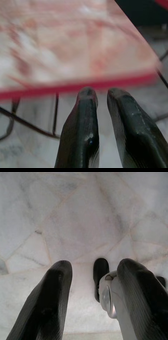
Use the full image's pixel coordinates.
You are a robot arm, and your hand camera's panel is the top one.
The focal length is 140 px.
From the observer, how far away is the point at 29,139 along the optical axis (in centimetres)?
85.3

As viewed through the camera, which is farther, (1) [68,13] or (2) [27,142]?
(2) [27,142]

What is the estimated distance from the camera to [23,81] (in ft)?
0.499

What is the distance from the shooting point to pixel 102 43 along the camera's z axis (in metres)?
0.180

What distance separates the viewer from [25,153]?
2.642 feet

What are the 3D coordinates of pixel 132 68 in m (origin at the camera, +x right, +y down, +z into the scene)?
(0.052, -0.017, 0.150)

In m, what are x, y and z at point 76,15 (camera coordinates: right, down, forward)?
(-0.014, -0.123, 0.252)

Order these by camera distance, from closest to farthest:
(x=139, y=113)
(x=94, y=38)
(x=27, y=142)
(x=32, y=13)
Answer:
(x=139, y=113)
(x=94, y=38)
(x=32, y=13)
(x=27, y=142)

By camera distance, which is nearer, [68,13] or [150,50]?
[150,50]

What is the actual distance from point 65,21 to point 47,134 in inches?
23.74

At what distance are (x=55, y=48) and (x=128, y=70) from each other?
95 mm

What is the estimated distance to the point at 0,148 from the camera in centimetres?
83.4

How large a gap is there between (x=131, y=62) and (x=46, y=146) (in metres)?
0.816

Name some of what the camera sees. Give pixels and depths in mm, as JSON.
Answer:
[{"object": "black metal legs", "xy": [56, 117], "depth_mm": 838}]

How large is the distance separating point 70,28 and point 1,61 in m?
0.108

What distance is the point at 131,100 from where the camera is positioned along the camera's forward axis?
72mm

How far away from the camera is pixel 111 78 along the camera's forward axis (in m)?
0.154

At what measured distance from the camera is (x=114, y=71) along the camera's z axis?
14.7 centimetres
